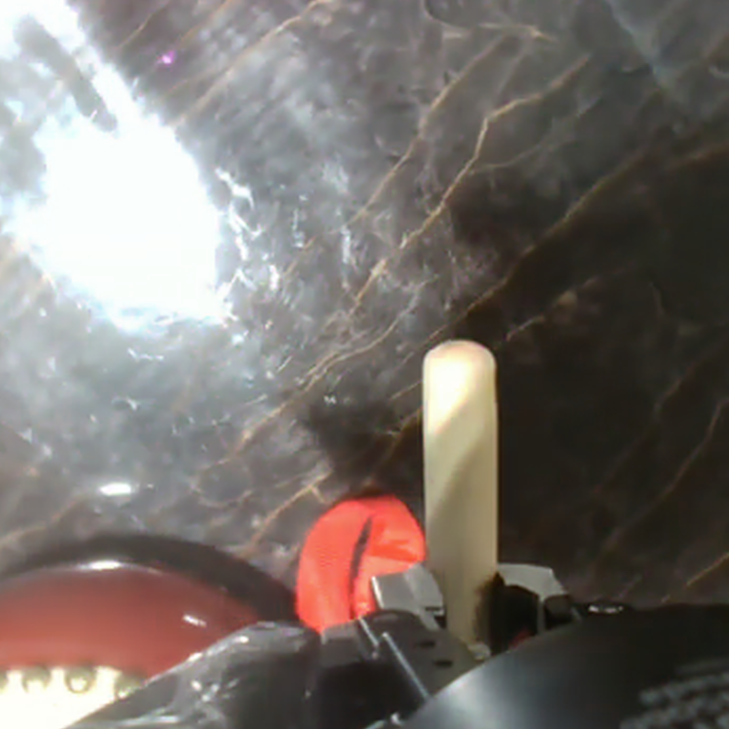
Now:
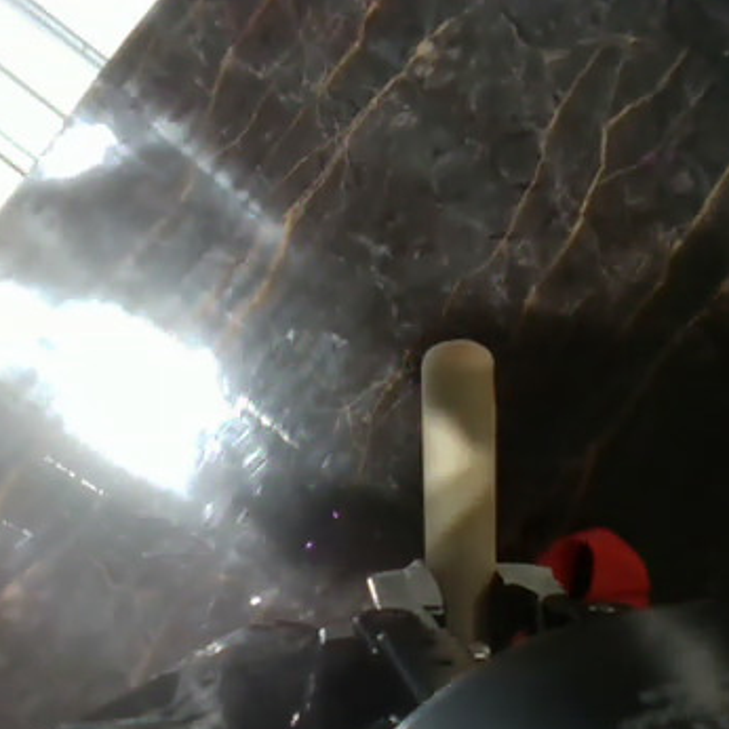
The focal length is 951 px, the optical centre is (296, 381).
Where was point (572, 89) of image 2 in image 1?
[464, 71]
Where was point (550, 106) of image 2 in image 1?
[439, 84]
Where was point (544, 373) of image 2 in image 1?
[375, 345]
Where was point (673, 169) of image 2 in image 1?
[543, 174]
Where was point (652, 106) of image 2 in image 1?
[539, 105]
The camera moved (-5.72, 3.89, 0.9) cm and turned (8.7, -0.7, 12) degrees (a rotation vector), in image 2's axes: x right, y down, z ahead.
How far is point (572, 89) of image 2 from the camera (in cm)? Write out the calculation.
Match in image 1: (464, 71)
Lens distortion: small
With the camera's turn undone = (464, 71) rotated by (-8.7, 0.7, -12) degrees = (418, 195)
Shift in x = 418 − 572 = -154 px
Pixels from centre = 418 − 296 = 122 px
Depth = (focal length × move right − pixels from centre × move ahead) / shift = (951 × (-5.72) − 122 × 0.9) / (-154) = (-5439.72 − 109.8) / (-154) = -5549.52 / (-154) = 36.0 cm
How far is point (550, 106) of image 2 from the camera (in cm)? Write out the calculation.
Match in image 1: (439, 84)
Lens distortion: small
With the camera's turn undone = (439, 84) rotated by (-8.7, 0.7, -12) degrees = (397, 212)
Shift in x = 397 − 550 = -153 px
Pixels from centre = 397 − 296 = 101 px
Depth = (focal length × move right − pixels from centre × move ahead) / shift = (951 × (-5.72) − 101 × 0.9) / (-153) = (-5439.72 − 90.9) / (-153) = -5530.62 / (-153) = 36.1 cm
